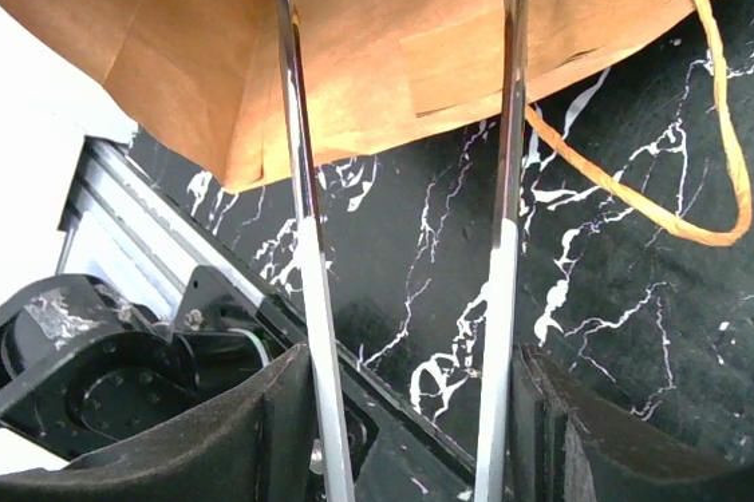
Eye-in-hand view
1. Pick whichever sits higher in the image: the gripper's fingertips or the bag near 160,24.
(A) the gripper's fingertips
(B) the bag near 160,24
B
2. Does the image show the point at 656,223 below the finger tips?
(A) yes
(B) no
B
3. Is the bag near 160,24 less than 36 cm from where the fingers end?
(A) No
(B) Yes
B
